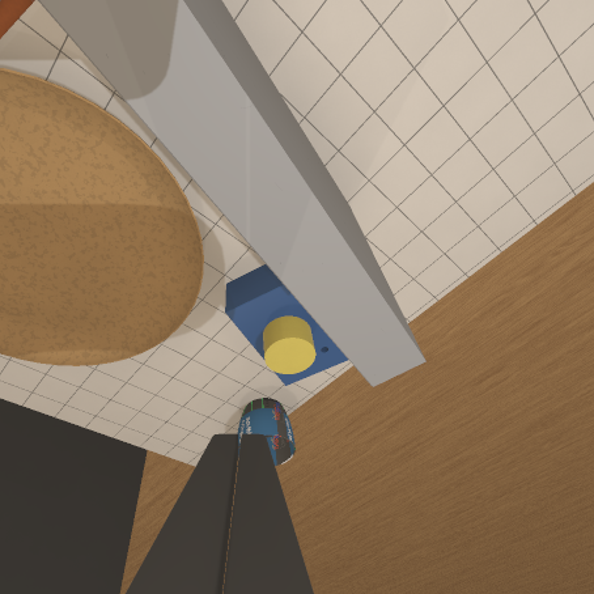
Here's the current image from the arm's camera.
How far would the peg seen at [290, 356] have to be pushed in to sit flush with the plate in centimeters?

2.2

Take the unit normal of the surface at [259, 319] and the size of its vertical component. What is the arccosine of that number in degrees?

1

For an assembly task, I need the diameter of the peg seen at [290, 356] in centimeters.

3.4

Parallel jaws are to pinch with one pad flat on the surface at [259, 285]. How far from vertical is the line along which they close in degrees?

90

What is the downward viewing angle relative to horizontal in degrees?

52

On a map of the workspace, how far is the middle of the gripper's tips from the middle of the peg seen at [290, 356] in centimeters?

9.2

